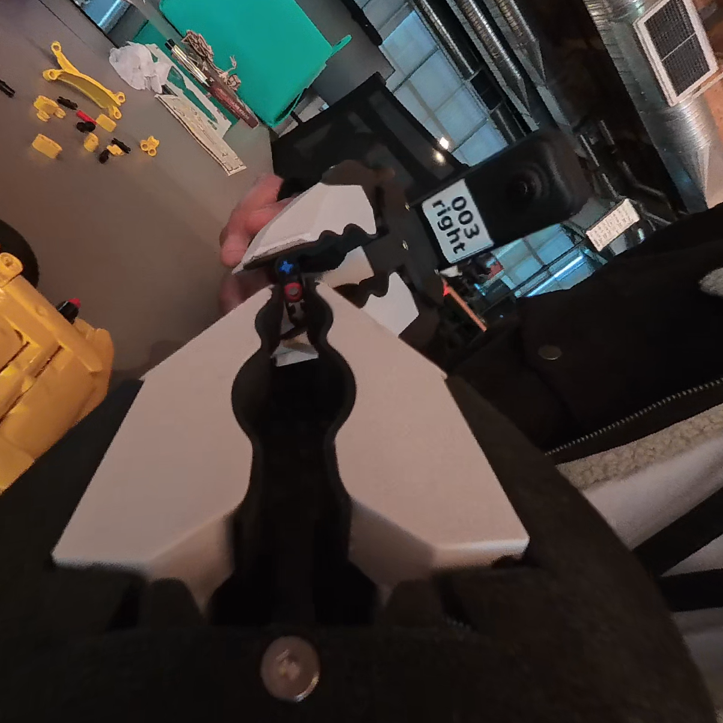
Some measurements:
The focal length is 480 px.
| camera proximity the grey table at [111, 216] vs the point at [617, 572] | point at [617, 572] |
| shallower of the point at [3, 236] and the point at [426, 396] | point at [426, 396] |
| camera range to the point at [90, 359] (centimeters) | 15 |
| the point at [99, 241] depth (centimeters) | 27 |
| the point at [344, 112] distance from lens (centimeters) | 135 |
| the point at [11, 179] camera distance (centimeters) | 24 |
